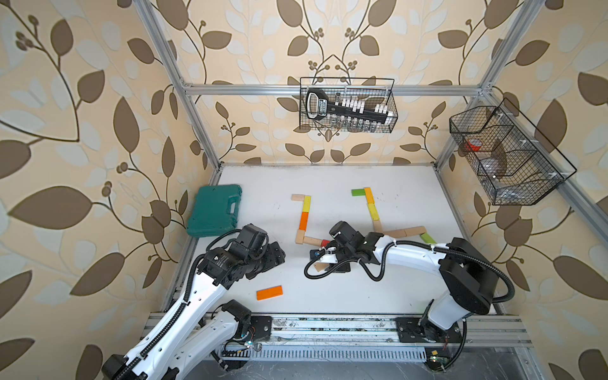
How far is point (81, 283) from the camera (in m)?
0.55
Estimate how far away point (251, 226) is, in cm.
57.2
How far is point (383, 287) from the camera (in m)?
0.83
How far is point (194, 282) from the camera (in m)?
0.47
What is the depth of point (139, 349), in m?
0.40
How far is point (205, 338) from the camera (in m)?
0.55
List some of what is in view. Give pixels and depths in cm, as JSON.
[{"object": "orange-yellow block", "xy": [368, 192], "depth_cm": 110.1}, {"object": "orange block upright", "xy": [303, 224], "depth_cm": 100.6}, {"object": "orange block", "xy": [276, 291], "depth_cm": 83.0}]
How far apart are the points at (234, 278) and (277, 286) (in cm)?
36.7
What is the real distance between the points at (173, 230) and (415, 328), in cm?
93.2
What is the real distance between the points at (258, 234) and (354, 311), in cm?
45.9
